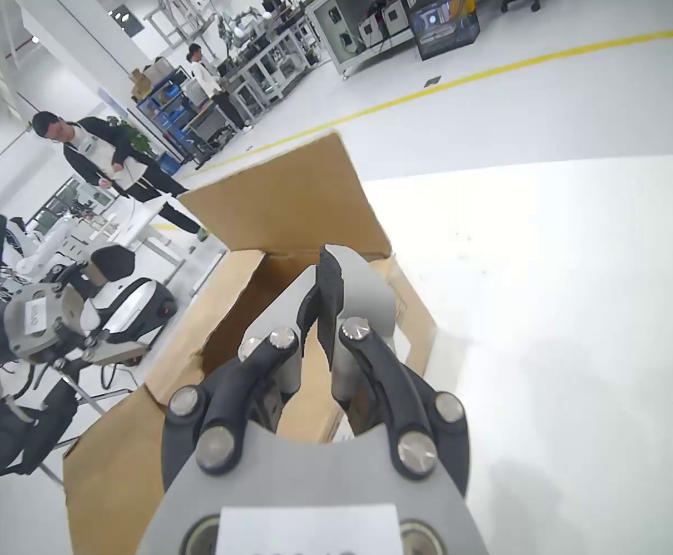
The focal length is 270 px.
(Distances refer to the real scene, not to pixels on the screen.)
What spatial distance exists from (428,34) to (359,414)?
10.512ft

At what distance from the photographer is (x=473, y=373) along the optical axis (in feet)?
1.000

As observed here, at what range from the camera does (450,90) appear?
1841 mm

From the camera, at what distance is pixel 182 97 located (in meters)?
4.449

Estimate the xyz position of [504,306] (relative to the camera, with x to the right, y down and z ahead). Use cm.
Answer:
(20.3, 3.5, 32.7)

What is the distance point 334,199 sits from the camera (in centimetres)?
22.7

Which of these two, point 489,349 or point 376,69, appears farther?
point 376,69

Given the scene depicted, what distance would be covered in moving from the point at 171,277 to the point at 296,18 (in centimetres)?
469.2

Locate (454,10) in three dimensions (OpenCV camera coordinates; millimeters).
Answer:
(1003, -2240, 2015)

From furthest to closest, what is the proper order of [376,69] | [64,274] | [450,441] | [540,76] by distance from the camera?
[376,69] → [540,76] → [64,274] → [450,441]

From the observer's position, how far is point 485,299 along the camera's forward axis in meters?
0.342

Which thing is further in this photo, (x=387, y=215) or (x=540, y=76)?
(x=540, y=76)

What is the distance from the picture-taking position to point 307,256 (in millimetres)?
329

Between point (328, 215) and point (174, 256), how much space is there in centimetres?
308.0

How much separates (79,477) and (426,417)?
1.256 ft

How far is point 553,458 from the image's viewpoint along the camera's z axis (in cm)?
22.8

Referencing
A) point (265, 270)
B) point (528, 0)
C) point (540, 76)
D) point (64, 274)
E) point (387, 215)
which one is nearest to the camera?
point (64, 274)

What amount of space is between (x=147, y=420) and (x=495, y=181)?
1.930 ft

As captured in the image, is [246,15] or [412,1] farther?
[246,15]

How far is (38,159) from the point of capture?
4.342 m

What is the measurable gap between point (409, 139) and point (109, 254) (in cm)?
190.9

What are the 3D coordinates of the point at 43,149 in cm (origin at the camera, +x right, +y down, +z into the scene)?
(-570.7, -247.0, 438.9)

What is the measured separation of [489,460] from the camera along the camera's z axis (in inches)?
9.80
